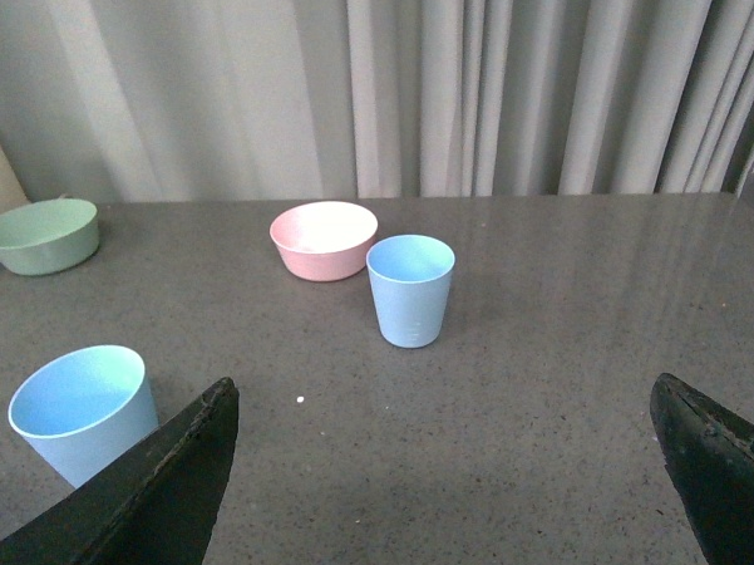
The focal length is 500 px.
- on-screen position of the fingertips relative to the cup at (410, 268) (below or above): below
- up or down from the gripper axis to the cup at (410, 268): down
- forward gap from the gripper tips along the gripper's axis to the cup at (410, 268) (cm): 34
